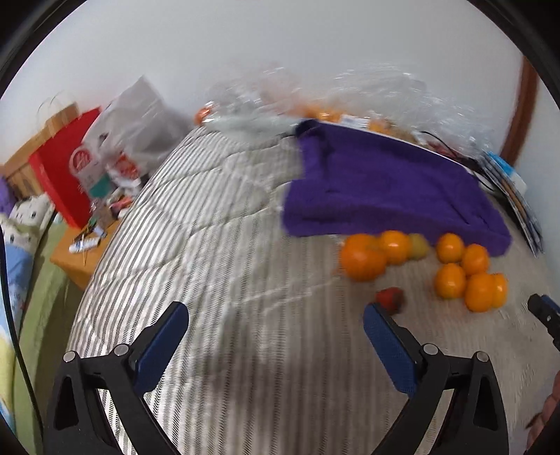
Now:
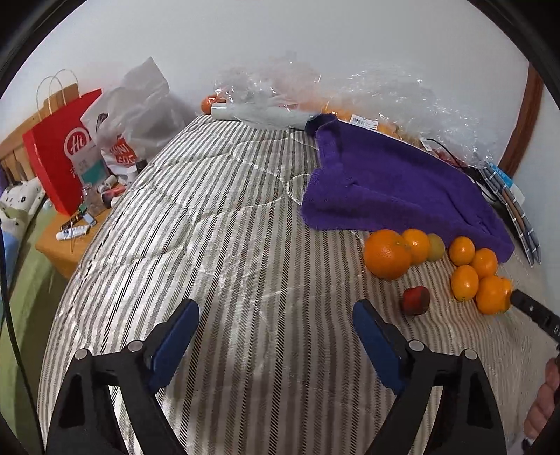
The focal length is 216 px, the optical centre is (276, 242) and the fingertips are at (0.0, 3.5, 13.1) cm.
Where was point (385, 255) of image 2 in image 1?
[358, 258]
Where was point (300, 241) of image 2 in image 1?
[281, 248]
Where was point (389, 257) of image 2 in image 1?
[362, 260]
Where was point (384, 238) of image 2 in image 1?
[358, 242]
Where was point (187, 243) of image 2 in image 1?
[183, 255]
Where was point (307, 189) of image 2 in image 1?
[287, 199]
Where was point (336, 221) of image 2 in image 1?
[318, 227]
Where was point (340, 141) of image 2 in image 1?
[325, 146]
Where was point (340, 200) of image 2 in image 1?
[319, 207]
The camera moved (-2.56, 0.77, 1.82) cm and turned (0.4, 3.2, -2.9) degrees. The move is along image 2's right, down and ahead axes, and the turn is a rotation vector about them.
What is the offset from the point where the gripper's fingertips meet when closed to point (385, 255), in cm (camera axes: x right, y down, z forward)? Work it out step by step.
In image 1: (358, 258)
Lens distortion: too large to triangulate
Depth by eye ≈ 14.2 cm
Right of the camera ≈ 7.9 cm
Down from the camera ≈ 0.9 cm
From the fingertips = (right, down, depth) - fingertips = (7.9, 0.9, 14.2) - (0.0, 3.5, 13.1) = (7.9, -2.6, 1.1) cm
If I closed now, would that point be between the fingertips? no
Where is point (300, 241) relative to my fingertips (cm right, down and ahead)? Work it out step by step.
In image 1: (281, 248)
Lens distortion: small
Corrected for the turn = (281, 248) rotated by (-0.4, -3.2, 2.9) degrees = (269, 249)
Disparity in x = 269 - 300 = -31 px
Pixels from centre = 269 - 276 = -7 px
Depth = (focal length * move right - pixels from centre * move ahead) / disparity = (216 * (-2.56) - (-7) * 1.82) / (-31) = (-552.96 - (-12.74)) / (-31) = -540.22 / (-31) = 17.4 cm
Right of the camera = (x - centre x) * depth / focal length = (300 - 276) * 17.4 / 216 = 1.9 cm
Down from the camera = (y - centre y) * depth / focal length = (241 - 242) * 17.4 / 216 = -0.1 cm
From the fingertips = (right, down, depth) - fingertips = (1.9, -0.1, 17.4) - (0.0, 3.5, 13.1) = (1.9, -3.6, 4.3) cm
If I closed now, would that point be between the fingertips? no
